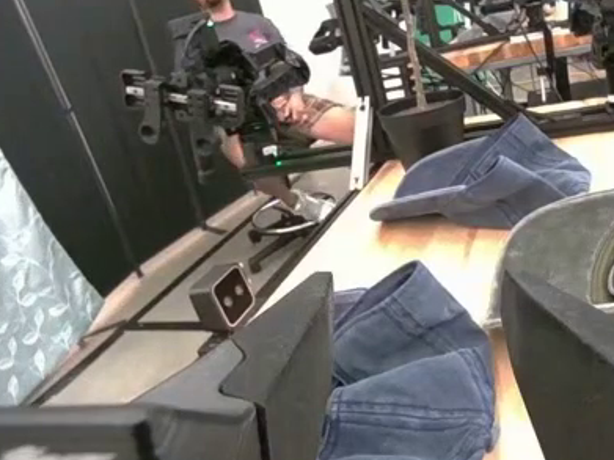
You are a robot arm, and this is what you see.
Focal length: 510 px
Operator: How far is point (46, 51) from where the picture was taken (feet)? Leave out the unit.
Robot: 8.6
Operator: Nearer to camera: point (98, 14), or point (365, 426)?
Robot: point (365, 426)
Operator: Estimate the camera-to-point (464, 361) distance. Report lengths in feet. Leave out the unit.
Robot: 1.0
